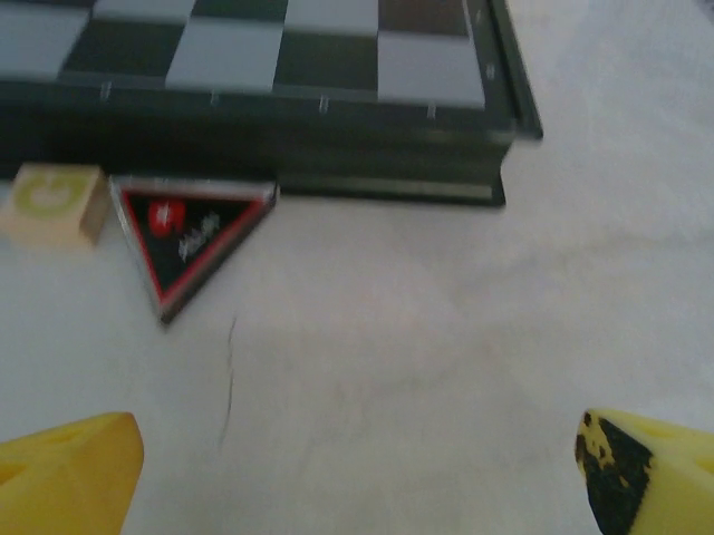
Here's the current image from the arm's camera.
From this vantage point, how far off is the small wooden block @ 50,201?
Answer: About 16.2 centimetres from the camera.
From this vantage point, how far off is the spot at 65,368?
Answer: About 14.5 centimetres from the camera.
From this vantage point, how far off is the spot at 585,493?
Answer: About 13.5 centimetres from the camera.
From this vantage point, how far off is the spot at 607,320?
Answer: About 16.6 centimetres from the camera.
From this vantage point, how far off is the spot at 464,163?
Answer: About 17.3 centimetres from the camera.
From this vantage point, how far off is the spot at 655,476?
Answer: About 7.1 centimetres from the camera.
